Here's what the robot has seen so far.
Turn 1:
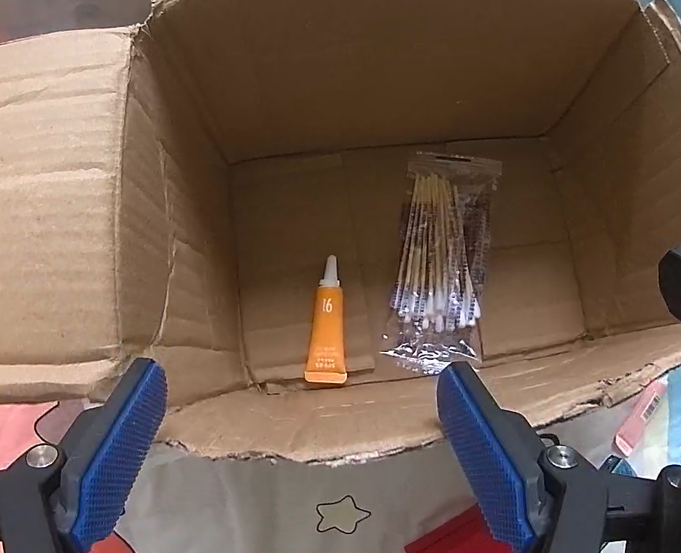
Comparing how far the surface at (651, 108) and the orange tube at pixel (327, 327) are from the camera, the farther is the orange tube at pixel (327, 327).
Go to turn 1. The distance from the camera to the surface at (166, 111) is 178 millimeters.
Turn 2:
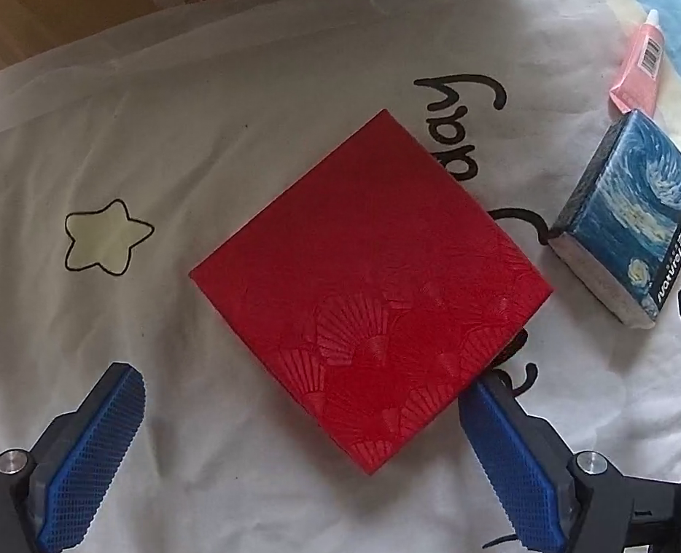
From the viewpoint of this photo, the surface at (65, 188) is 138 millimeters away.
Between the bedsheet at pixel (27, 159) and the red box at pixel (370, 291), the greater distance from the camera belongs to the bedsheet.
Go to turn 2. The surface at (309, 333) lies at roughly 102 millimeters from the camera.
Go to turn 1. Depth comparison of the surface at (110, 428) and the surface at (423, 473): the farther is the surface at (423, 473).
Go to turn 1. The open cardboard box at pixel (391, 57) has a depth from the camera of 201 millimeters.
